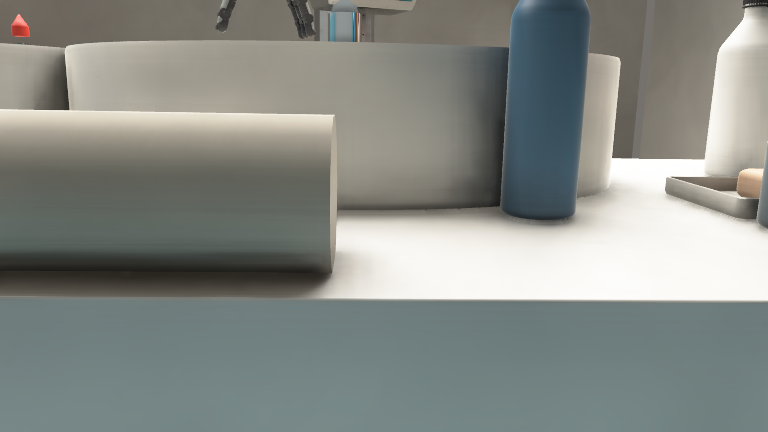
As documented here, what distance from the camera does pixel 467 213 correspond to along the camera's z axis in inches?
19.85

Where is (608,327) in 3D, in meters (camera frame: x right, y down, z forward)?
(0.110, 0.055, 0.302)

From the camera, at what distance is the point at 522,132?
47.1 centimetres

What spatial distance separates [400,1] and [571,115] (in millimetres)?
1500

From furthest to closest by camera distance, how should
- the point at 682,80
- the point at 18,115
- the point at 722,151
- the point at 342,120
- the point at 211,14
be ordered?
the point at 211,14
the point at 682,80
the point at 722,151
the point at 342,120
the point at 18,115

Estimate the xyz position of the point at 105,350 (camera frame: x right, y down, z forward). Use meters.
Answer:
(-0.134, 0.065, 0.295)

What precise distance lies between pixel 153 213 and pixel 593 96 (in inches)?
17.00

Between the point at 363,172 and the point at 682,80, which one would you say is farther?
the point at 682,80

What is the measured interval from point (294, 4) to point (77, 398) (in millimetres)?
914

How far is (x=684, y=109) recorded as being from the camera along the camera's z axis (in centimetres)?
292.6

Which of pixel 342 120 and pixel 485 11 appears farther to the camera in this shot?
pixel 485 11

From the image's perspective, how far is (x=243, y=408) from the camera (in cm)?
30.4

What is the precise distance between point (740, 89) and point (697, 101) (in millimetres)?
2364

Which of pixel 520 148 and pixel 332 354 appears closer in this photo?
pixel 332 354

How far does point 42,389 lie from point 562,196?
1.196 ft

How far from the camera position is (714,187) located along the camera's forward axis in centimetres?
62.2

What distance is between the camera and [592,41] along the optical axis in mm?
4551

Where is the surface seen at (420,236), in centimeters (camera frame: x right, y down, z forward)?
(2.5, 1.4, 42.2)

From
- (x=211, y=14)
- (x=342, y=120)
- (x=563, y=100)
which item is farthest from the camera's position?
(x=211, y=14)

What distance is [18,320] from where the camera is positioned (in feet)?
0.954

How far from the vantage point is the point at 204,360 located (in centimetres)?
29.8

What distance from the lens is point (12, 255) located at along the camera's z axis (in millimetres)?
310

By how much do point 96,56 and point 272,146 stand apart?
0.331m
